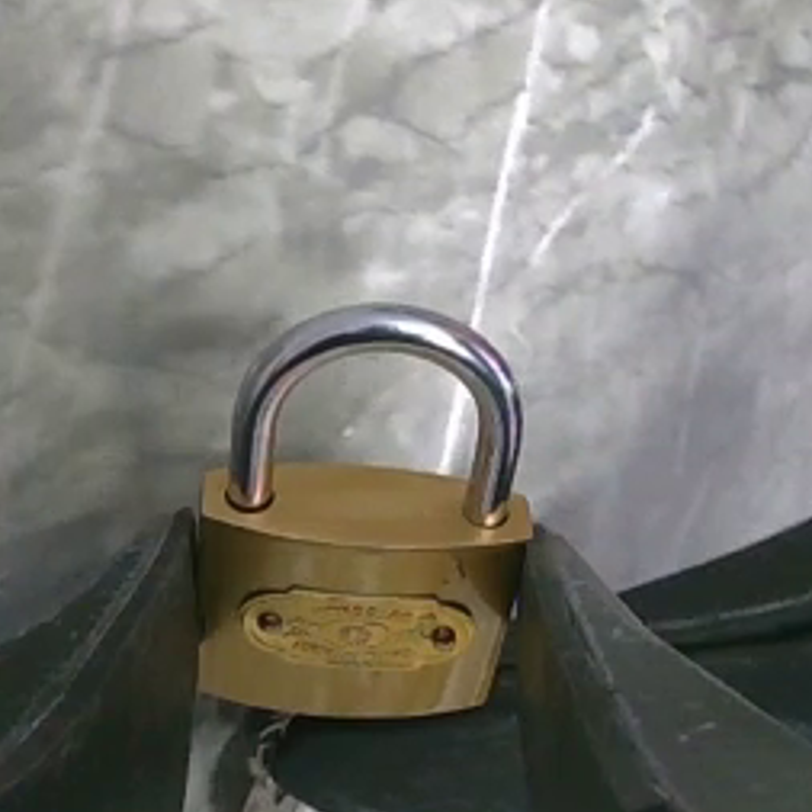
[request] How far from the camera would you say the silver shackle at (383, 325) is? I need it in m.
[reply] Roughly 0.133 metres.
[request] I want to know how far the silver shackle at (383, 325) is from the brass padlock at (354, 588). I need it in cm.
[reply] approx 2.9 centimetres
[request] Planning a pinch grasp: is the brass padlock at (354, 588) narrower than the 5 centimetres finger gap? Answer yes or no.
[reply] yes
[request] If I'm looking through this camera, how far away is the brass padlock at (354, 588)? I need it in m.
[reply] 0.139 metres or so.
